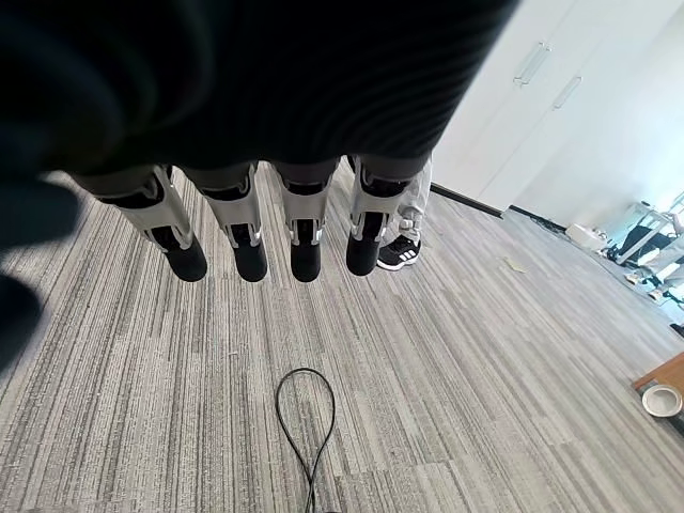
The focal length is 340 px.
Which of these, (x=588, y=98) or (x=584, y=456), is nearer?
(x=584, y=456)

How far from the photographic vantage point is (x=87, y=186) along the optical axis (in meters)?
0.075

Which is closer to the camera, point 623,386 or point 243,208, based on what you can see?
point 243,208

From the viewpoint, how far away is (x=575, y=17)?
1.785 m

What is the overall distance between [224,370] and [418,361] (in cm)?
48.8

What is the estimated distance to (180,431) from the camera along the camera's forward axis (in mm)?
509

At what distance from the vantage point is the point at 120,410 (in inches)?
19.58

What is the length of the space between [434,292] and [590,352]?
28.14 inches

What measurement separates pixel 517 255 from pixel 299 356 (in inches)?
64.26

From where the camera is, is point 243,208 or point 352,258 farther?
point 352,258

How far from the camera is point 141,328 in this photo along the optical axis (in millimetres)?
614

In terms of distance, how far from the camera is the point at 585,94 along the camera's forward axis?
2.085 m

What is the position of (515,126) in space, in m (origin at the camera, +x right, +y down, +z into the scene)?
(1.204, -0.930, 2.101)

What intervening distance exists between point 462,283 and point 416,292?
0.294m

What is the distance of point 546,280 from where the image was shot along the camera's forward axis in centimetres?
174.6

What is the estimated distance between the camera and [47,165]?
0.180ft

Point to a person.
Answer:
[406,231]

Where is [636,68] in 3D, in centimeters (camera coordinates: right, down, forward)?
(197.5, -130.1, 206.0)
